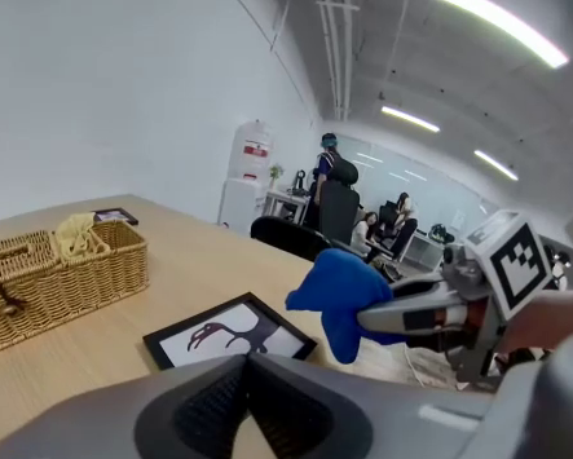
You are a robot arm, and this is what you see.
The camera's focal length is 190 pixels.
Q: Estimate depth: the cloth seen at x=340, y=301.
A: 19.8 cm
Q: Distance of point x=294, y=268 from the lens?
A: 51.3 cm
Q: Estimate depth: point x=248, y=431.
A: 12.7 cm
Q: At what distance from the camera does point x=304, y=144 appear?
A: 387.5 cm
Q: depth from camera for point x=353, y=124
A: 489.7 cm
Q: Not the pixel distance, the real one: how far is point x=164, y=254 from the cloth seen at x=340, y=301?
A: 38.0 cm
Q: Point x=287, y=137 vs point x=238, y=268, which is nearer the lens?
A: Point x=238, y=268
